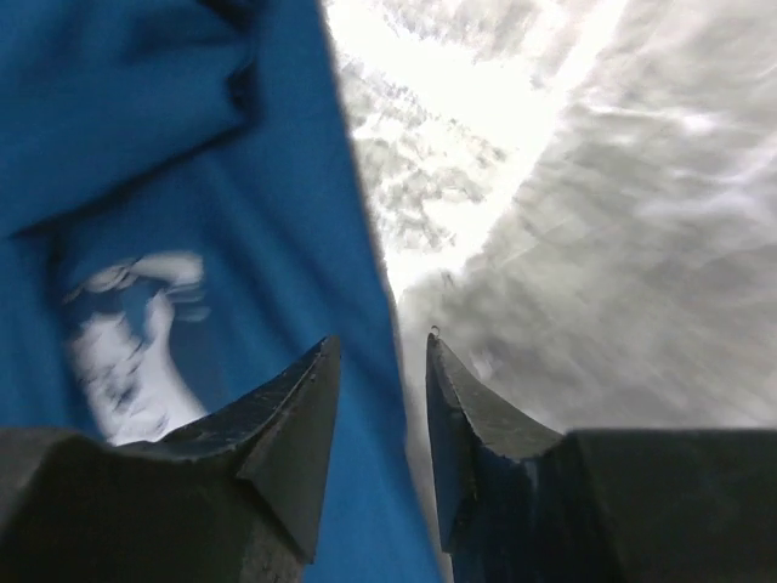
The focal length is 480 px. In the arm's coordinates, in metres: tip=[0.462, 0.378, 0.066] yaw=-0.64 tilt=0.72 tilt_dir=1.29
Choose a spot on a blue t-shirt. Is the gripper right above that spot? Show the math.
Blue t-shirt: pixel (185, 245)
Where the gripper would land: (411, 319)
Error right in the picture ≈ -0.091 m
Error up in the picture ≈ 0.027 m
Picture right, in the arm's axes = (cos(yaw), sin(yaw)) = (cos(-0.64), sin(-0.64)) = (0.802, -0.597)
Picture up, in the arm's axes = (-sin(yaw), cos(yaw)) = (0.597, 0.802)
Move = error right × picture right + error up × picture up = -0.091 × (0.802, -0.597) + 0.027 × (0.597, 0.802) = (-0.057, 0.076) m
New position = tip + move = (0.462, 0.378) + (-0.057, 0.076) = (0.405, 0.454) m
Distance to move = √((-0.057)² + 0.076²) = 0.095 m
Lined up (within 0.02 m)? 0.095 ≥ 0.02, so no
